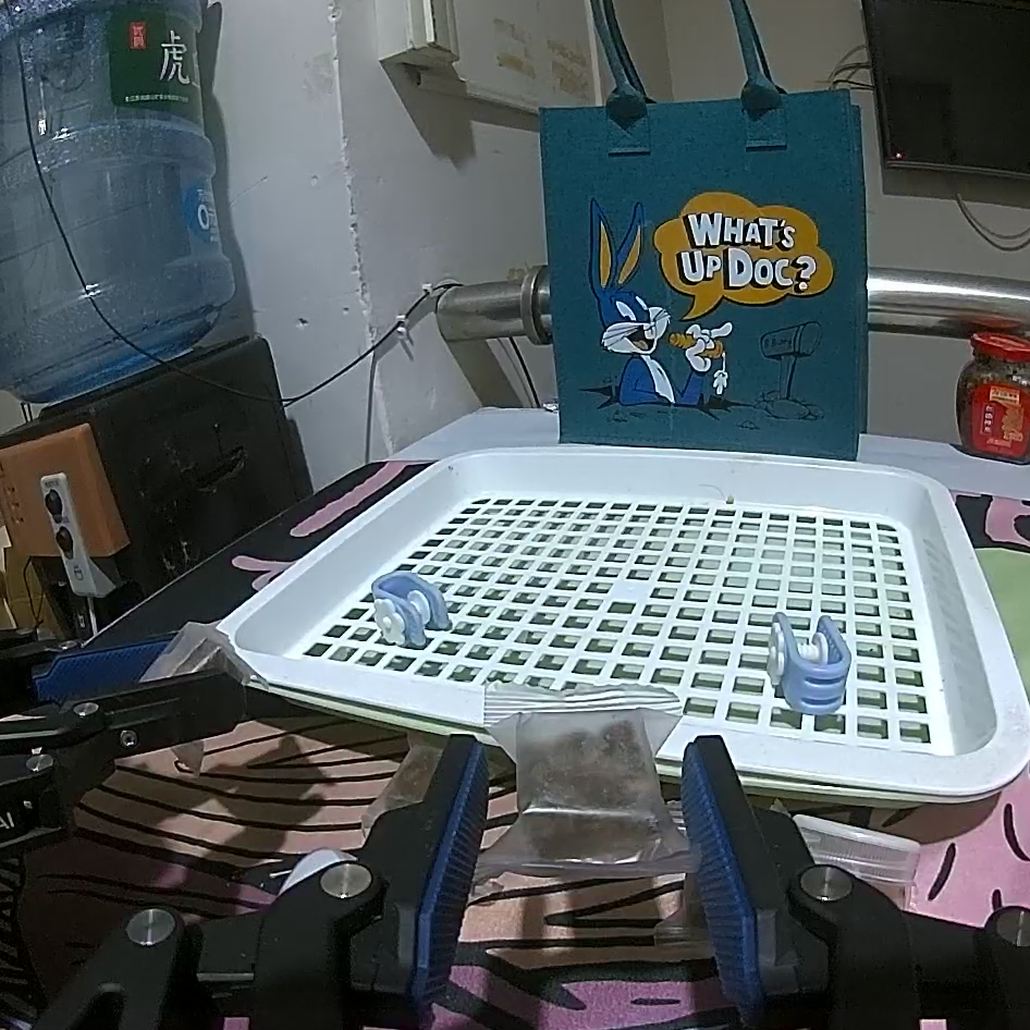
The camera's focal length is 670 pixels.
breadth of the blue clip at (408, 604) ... 1.2 inches
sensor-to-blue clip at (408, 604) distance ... 11.0 inches
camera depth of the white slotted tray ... 13.3 inches
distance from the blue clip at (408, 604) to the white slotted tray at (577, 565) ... 3.7 inches
